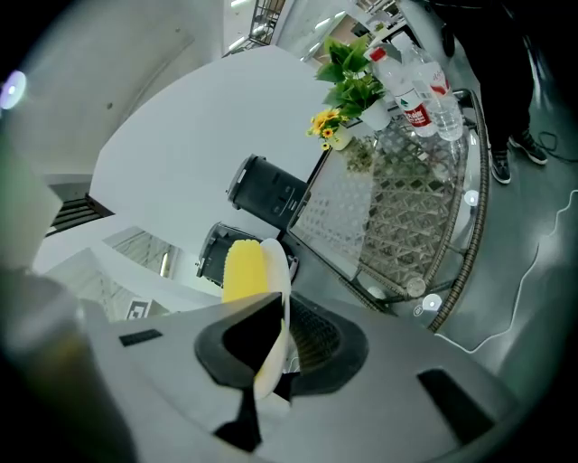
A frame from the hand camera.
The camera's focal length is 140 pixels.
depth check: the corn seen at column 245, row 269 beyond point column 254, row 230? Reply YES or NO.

NO

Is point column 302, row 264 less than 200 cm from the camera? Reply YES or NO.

YES

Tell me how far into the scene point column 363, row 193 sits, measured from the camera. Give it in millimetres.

362 mm

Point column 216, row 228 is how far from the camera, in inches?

55 in

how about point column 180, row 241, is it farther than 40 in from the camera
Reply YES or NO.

YES

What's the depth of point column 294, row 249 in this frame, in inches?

71 in

